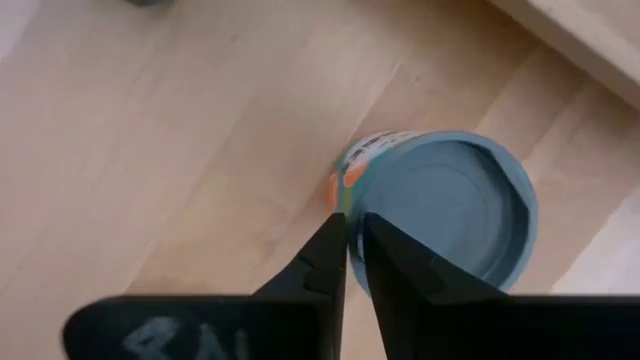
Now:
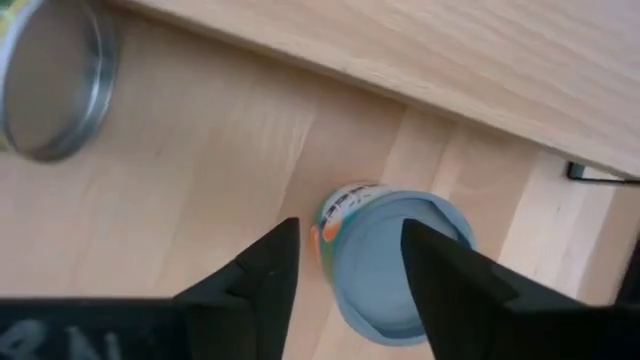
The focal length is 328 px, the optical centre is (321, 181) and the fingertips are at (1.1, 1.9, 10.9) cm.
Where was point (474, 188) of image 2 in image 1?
[569, 179]
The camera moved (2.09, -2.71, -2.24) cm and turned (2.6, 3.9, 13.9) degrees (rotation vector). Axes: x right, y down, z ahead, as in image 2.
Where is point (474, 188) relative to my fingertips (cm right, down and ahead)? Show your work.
Same point in image 1: (569, 179)
Lens distortion: small
Without the rotation = (569, 179) rotated by (-2.6, -3.9, -13.9) degrees = (530, 140)
Shift in x = 530 − 474 = 56 px
Pixels from centre = 530 − 321 = 209 px
Depth = (focal length × move right − pixels from centre × move ahead) ÷ shift = (328 × 2.09 − 209 × (-2.24)) ÷ 56 = (685.52 − (-468.16)) ÷ 56 = 1153.68 ÷ 56 = 20.6 cm
Right of the camera = (x − centre x) × depth ÷ focal length = (474 − 321) × 20.6 ÷ 328 = 9.6 cm
Down from the camera = (y − centre y) × depth ÷ focal length = (188 − 181) × 20.6 ÷ 328 = 0.4 cm
From the fingertips = (right, down, depth) − fingertips = (9.6, 0.4, 20.6) − (1.1, 1.9, 10.9) = (8.5, -1.5, 9.7) cm
Between the fingers? no
